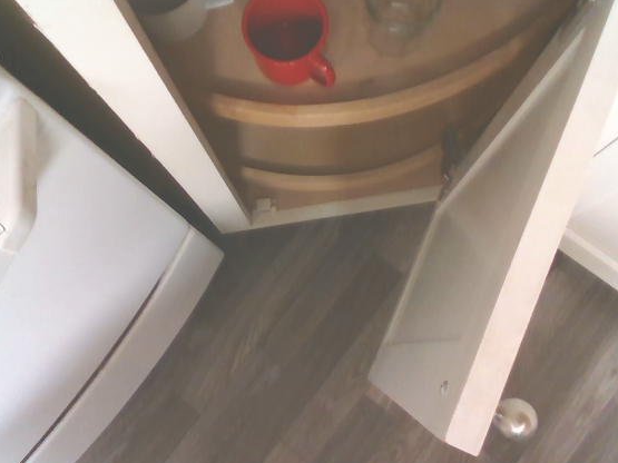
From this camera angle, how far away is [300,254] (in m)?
1.15

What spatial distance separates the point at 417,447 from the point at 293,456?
19.8 cm

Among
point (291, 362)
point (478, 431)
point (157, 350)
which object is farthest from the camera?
point (291, 362)

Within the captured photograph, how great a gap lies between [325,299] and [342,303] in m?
0.03

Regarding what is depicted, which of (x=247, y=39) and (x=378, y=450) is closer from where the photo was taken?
(x=247, y=39)

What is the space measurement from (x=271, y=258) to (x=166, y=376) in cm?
26.1

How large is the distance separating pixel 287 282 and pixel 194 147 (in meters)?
0.52

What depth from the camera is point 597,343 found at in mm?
1103

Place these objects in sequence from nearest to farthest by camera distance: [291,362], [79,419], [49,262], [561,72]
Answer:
[561,72]
[49,262]
[79,419]
[291,362]

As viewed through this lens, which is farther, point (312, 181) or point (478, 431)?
point (312, 181)

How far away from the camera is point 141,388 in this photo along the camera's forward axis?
43.97 inches

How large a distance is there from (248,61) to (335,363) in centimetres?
55.5

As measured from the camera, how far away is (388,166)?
1.01 metres

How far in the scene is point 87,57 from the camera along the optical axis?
0.45 meters

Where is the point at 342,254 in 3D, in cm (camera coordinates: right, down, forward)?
(5.7, 3.9, 114.6)

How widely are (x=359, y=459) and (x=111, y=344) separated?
0.48 m

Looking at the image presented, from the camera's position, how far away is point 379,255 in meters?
1.14

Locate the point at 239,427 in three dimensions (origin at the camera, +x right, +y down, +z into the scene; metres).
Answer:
(-0.113, 0.321, 1.102)

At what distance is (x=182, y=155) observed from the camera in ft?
2.19

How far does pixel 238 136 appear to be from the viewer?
1.04 meters

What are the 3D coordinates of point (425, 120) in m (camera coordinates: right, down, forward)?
(0.178, -0.169, 1.034)

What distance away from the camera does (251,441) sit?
1.10 meters

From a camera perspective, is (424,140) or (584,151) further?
(424,140)
